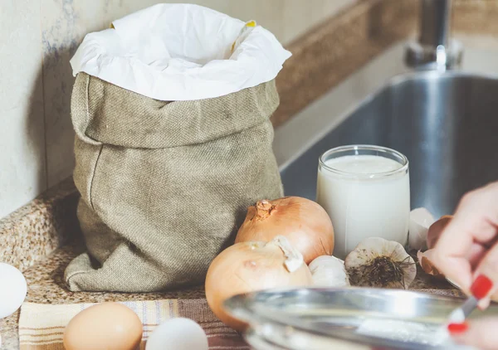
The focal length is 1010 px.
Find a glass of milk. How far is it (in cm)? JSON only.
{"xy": [364, 194], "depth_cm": 83.6}
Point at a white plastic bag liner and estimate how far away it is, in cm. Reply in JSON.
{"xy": [180, 54], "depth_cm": 88.6}
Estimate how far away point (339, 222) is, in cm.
85.4
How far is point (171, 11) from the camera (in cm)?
87.4
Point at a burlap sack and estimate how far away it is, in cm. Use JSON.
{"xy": [164, 182], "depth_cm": 77.8}
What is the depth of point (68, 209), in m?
0.896
